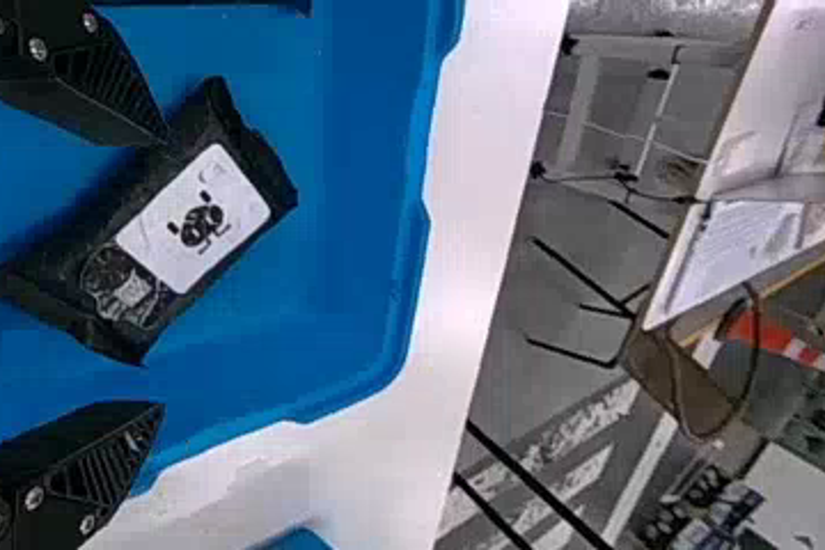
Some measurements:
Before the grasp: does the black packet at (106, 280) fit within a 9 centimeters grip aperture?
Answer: Yes.
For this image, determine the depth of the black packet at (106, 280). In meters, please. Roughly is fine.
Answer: 0.22
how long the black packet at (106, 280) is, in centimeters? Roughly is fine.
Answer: 13
